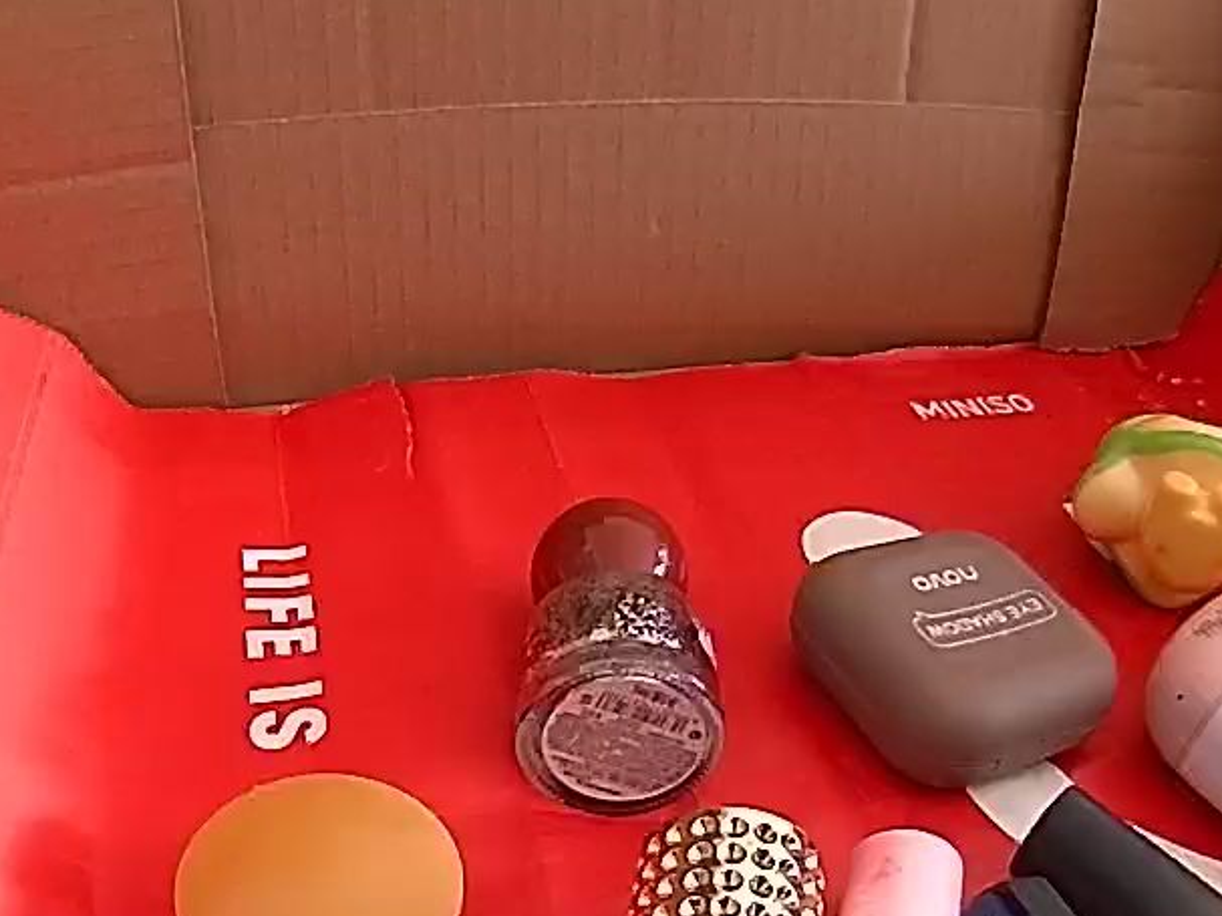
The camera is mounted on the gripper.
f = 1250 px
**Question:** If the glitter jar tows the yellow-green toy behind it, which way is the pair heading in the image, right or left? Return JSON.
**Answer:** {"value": "left"}

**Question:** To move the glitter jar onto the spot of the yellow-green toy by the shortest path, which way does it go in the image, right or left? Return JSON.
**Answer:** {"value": "right"}

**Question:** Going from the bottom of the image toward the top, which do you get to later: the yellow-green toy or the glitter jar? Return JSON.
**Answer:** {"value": "the yellow-green toy"}

